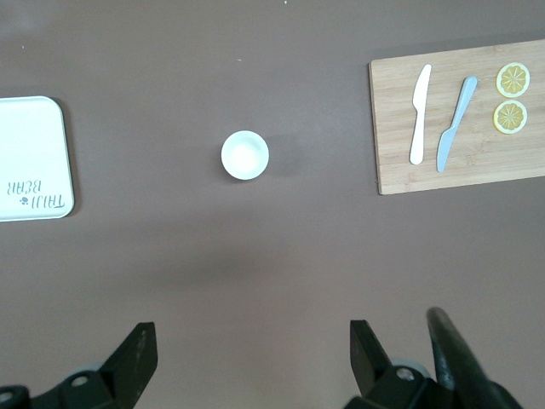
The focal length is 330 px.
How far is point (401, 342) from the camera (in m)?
0.653
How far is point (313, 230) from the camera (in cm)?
62.3
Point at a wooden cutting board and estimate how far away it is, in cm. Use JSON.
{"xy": [485, 155], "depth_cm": 59.8}
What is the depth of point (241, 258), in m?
0.630
